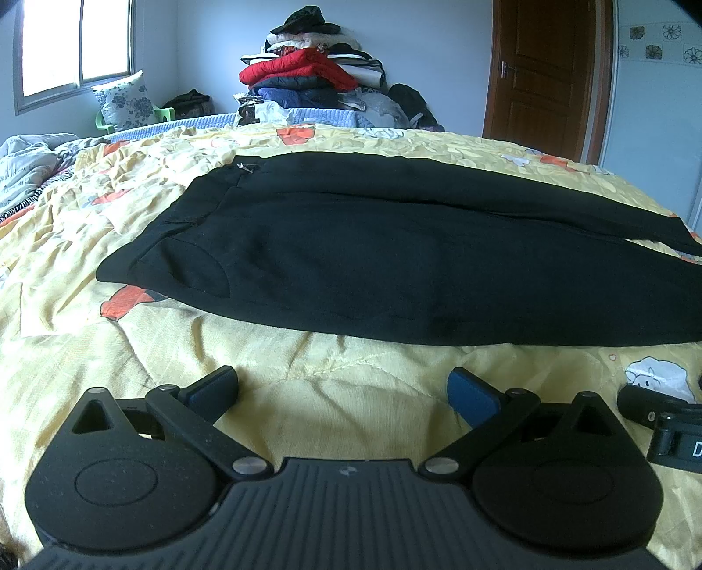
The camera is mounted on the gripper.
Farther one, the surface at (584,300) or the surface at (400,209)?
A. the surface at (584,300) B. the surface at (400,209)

B. the surface at (400,209)

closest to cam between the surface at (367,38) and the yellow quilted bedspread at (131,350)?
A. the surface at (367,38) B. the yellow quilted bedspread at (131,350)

B. the yellow quilted bedspread at (131,350)

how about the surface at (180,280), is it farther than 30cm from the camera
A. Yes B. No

B. No

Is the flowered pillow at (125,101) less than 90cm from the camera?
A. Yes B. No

B. No

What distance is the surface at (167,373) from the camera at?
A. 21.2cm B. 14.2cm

B. 14.2cm

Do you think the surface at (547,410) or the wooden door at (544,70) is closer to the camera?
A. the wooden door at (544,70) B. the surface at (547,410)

B. the surface at (547,410)

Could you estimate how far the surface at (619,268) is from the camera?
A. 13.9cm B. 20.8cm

B. 20.8cm

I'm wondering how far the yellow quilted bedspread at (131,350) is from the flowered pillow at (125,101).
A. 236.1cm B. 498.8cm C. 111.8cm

A. 236.1cm

